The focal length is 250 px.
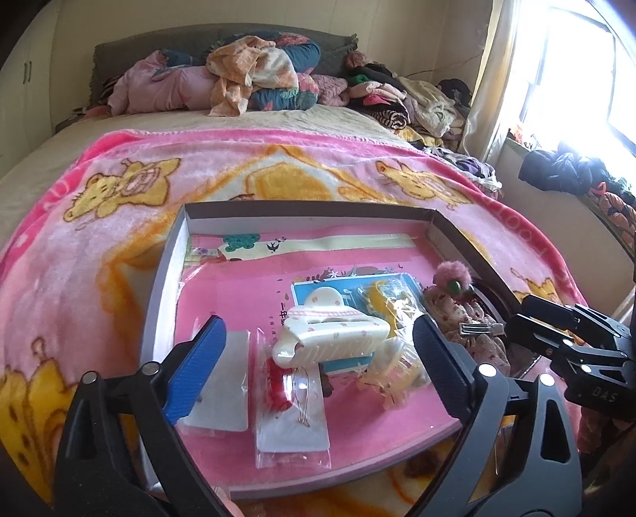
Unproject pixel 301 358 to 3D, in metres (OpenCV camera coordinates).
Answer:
(-0.008, 0.056, 0.123)

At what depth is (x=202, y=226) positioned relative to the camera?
22.3 centimetres

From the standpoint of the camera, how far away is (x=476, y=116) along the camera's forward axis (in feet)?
4.263

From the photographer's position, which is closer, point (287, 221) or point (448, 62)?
point (287, 221)

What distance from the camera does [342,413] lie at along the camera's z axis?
127 mm

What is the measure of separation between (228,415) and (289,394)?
37 millimetres

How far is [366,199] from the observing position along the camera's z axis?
0.377 metres

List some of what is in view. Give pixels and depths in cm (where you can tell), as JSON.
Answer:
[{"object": "shallow tray", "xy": [310, 210], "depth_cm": 25.1}, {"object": "headboard", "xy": [197, 45]}]

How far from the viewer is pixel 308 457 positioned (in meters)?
0.101

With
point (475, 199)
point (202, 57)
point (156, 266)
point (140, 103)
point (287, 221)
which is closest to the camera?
point (156, 266)

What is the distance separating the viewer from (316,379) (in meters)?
0.133

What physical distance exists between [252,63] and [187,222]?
95.2 centimetres

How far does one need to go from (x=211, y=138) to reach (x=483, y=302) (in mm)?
558

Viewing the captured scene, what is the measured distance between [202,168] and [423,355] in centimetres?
39.0

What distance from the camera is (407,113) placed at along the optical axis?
4.446ft

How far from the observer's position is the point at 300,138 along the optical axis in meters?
0.547

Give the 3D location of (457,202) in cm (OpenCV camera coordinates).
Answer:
(29.2, -10.7, 44.6)

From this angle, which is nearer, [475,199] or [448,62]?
[475,199]
